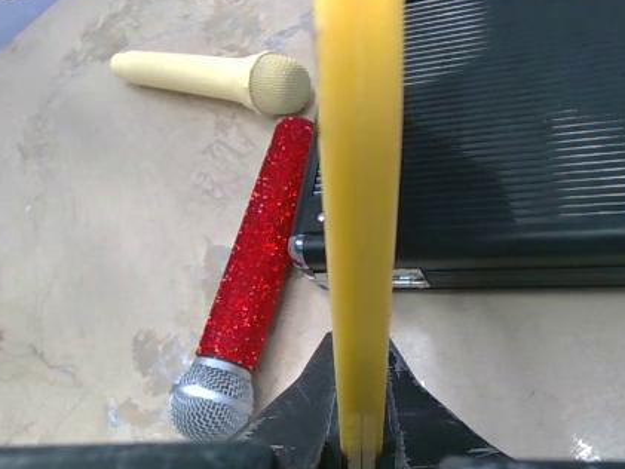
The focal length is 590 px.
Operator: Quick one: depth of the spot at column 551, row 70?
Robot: 32.5 cm
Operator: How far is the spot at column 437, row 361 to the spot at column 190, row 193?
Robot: 25.9 cm
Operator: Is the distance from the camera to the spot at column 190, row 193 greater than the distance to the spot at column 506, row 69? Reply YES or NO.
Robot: YES
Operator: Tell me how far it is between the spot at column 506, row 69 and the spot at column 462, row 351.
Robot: 16.7 cm
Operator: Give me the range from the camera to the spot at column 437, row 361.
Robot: 33.4 cm
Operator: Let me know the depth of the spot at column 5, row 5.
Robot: 75.5 cm
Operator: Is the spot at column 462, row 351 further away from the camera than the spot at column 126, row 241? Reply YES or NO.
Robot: NO
